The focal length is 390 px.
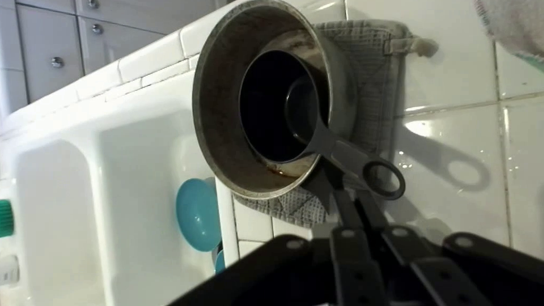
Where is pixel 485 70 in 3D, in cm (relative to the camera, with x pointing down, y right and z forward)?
(-5.6, 14.7, 26.6)

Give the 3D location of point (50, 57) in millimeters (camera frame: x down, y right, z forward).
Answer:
(-277, -641, 1162)

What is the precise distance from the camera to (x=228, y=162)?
38.3 cm

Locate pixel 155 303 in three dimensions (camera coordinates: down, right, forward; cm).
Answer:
(30.9, -23.8, 79.3)

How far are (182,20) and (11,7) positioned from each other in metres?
0.578

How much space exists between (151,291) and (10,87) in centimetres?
71.6

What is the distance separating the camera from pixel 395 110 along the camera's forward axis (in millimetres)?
313

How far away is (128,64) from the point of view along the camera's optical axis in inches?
23.42

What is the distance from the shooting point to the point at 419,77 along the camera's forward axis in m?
0.298

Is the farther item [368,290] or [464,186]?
[464,186]

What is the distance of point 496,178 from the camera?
26.6cm

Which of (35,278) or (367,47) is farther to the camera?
(35,278)

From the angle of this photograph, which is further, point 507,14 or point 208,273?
point 208,273

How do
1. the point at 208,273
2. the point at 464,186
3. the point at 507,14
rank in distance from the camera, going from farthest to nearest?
the point at 208,273 → the point at 464,186 → the point at 507,14

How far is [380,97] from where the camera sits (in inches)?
12.31

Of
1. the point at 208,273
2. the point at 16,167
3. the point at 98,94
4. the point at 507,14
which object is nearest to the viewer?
the point at 507,14

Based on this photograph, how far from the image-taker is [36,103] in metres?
0.910

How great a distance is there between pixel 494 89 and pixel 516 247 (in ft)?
0.360

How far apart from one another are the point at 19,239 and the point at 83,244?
0.999ft

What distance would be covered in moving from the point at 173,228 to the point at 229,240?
0.412m

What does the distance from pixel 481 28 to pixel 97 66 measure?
1.225 m

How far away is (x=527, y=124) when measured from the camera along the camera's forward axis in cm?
25.1

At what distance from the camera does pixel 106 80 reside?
2.155 ft
